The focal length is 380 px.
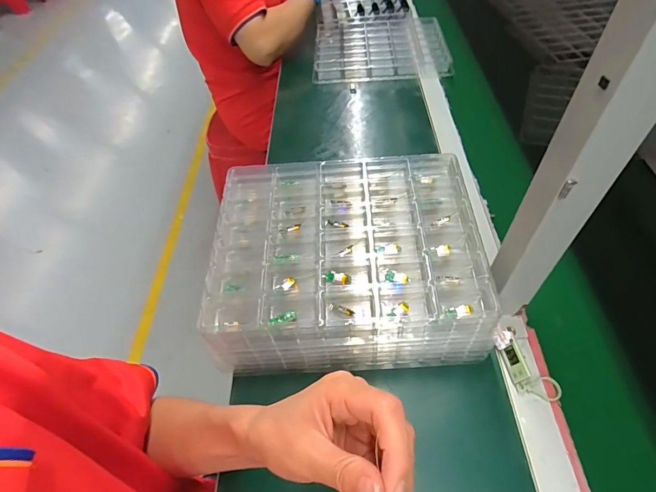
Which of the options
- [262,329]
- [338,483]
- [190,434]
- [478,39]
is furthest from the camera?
[478,39]

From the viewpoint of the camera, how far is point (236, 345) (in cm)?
37.1

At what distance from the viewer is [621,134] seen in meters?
0.25

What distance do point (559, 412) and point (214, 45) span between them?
935mm

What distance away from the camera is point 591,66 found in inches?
9.85

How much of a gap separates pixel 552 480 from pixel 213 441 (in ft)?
1.02

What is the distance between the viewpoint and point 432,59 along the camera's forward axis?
0.81 meters

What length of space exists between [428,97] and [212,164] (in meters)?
0.74

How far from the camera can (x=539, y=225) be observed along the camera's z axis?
32.3 cm

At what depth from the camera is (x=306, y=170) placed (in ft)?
1.65

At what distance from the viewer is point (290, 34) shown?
3.158 feet

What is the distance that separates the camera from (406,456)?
176mm

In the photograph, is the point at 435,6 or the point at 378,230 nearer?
the point at 378,230

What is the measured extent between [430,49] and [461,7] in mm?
427

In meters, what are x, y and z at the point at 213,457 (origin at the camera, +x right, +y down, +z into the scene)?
(-0.088, 0.164, 0.289)

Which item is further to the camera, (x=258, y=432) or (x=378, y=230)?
(x=378, y=230)

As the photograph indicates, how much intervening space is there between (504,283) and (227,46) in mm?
786

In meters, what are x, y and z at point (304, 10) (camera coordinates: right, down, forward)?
(-0.050, -0.525, 0.883)

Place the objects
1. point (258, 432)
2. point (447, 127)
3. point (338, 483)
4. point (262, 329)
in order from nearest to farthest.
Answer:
point (338, 483) < point (258, 432) < point (262, 329) < point (447, 127)

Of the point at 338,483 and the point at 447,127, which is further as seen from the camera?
the point at 447,127

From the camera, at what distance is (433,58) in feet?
2.66

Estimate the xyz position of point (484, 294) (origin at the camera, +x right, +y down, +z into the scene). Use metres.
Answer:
(0.160, 0.050, 0.376)
